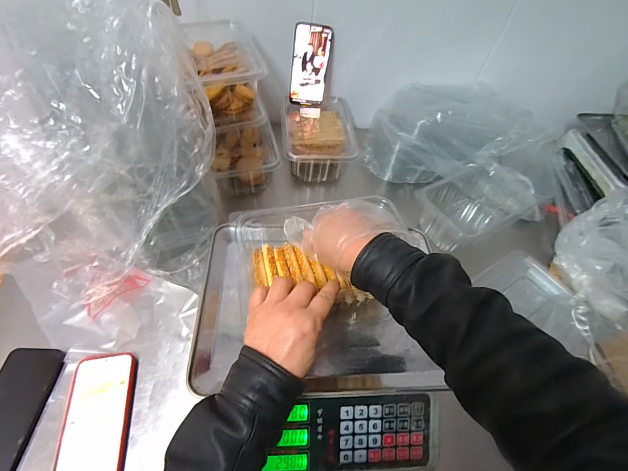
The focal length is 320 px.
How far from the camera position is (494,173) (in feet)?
2.212

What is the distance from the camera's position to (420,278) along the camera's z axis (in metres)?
0.267

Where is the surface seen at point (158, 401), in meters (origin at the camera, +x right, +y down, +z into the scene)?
(-0.224, 0.239, 0.462)

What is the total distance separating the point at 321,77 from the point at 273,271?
1.735ft

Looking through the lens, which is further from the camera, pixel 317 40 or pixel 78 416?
pixel 317 40

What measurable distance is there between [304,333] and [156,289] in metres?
0.380

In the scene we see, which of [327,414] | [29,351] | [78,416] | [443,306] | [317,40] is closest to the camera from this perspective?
[443,306]

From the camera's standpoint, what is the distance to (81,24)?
272 millimetres

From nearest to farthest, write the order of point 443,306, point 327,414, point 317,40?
1. point 443,306
2. point 327,414
3. point 317,40

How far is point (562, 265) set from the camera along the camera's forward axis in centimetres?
56.9

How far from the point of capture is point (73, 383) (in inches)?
17.49

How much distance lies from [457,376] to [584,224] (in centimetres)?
43.3

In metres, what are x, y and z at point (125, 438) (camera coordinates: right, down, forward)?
(-0.249, 0.267, 0.422)

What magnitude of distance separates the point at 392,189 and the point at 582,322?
43.3 centimetres

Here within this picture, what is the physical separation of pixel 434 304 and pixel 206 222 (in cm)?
42.9

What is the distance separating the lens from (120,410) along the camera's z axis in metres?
0.431

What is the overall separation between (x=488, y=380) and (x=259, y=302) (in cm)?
19.9

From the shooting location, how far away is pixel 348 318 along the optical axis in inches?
17.82

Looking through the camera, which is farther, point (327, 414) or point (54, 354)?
point (54, 354)

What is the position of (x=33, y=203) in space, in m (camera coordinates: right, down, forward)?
(-0.224, -0.026, 0.255)

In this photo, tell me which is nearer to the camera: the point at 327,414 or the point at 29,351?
the point at 327,414

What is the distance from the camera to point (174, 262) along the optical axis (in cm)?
56.7

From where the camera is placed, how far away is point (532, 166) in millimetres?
760
